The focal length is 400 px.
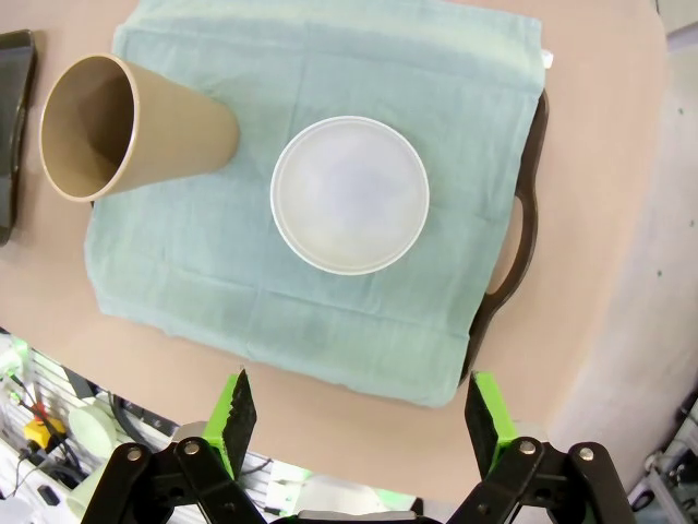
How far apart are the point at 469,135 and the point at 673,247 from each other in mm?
1389

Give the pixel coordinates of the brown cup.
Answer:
(131, 124)

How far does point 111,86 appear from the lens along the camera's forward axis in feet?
0.700

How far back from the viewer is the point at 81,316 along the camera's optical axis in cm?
41.5

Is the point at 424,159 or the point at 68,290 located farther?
the point at 68,290

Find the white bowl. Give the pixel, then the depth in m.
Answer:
(349, 194), 0.320 m

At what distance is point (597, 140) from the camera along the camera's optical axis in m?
0.289

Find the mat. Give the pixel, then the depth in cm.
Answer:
[327, 317], 35.8 cm

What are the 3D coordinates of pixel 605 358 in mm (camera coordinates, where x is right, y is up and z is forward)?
(987, -342, 1282)

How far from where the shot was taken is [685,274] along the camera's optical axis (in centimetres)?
114.5

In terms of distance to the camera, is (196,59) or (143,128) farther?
(196,59)

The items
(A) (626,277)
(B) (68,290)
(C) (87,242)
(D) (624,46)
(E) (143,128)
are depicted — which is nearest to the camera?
(E) (143,128)

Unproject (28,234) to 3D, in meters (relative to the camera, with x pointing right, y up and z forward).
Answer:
(-0.422, 0.047, 0.398)

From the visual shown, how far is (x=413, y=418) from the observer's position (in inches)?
15.20

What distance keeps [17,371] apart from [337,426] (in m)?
0.763

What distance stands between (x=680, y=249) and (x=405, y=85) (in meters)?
1.463

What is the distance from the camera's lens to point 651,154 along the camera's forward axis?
0.923 feet

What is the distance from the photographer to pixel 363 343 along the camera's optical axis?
355 millimetres

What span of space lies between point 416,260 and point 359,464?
0.245m

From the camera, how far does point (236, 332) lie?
0.363 metres
